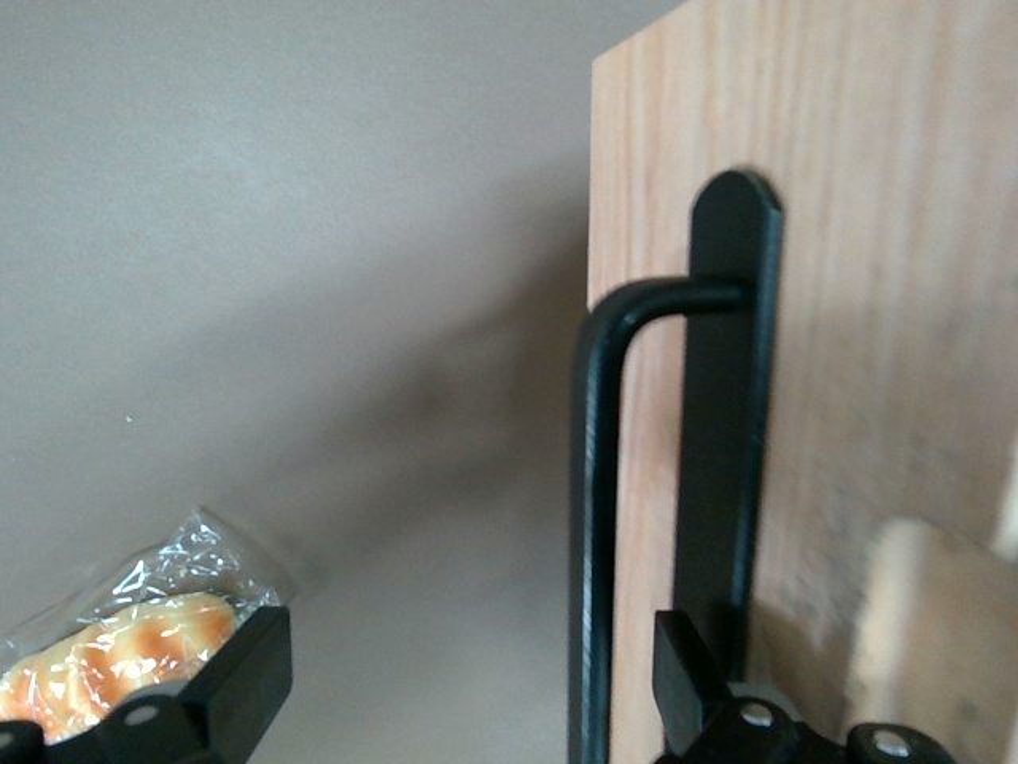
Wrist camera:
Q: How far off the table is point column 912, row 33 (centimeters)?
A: About 26.1 cm.
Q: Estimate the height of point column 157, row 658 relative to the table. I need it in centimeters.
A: About 2.6 cm.
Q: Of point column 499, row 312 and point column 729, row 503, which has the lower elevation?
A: Point column 499, row 312.
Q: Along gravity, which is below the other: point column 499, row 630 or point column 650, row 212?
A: Point column 499, row 630.
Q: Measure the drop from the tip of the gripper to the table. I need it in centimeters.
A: About 20.5 cm.
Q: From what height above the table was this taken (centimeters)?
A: About 34.8 cm.
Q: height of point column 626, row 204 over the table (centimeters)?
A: About 17.4 cm.
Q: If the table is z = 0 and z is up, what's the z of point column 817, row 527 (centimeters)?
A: About 25.6 cm.
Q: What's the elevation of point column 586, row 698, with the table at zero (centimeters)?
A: About 24.0 cm.
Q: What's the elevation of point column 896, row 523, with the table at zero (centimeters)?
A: About 27.2 cm.
